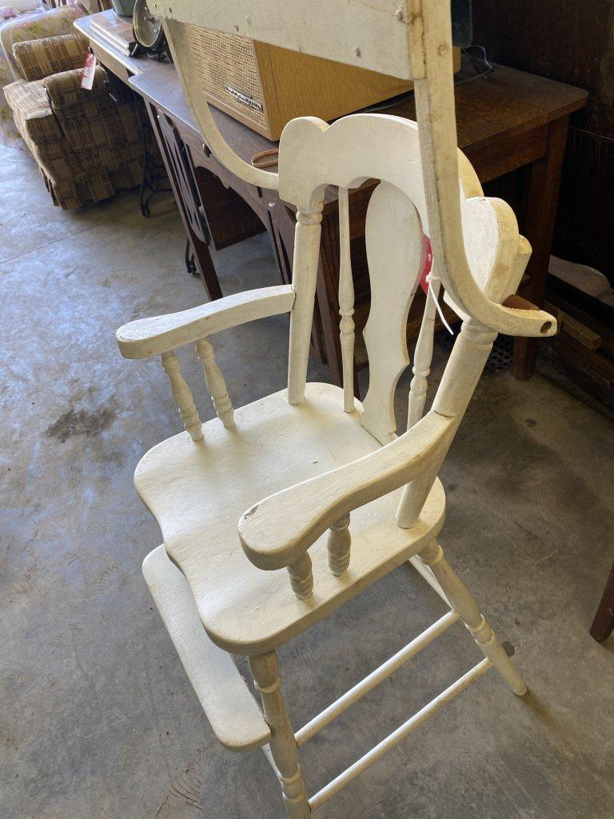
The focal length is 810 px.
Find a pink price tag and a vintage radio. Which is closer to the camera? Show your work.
Pink price tag: pixel (427, 265), depth ~ 101.6 cm
Vintage radio: pixel (281, 81), depth ~ 126.3 cm
Compare the depths: 101.6 < 126.3
Closer: pink price tag
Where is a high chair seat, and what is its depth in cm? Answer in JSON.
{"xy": [249, 477], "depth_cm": 110.3}
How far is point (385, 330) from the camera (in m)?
1.028
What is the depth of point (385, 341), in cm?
103.6
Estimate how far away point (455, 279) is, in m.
0.733
